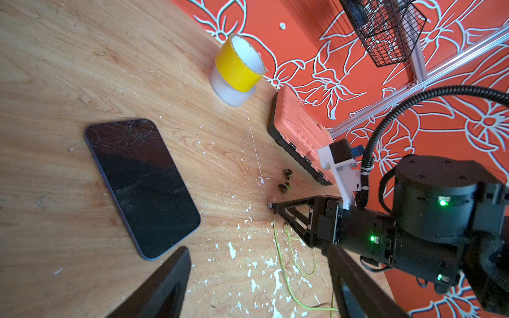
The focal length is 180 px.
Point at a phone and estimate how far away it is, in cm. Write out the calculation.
Pixel: (158, 210)
Edges: (115, 122), (174, 244)
Span in pixels = √((174 - 115)² + (244 - 122)²) = 136 px
Physical span ≈ 14.8 cm
Distance from the camera = focal length × physical span / span in pixels = 180 × 14.8 / 136 = 19.6 cm
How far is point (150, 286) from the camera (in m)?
0.066
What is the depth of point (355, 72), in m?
0.651
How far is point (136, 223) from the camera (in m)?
0.180
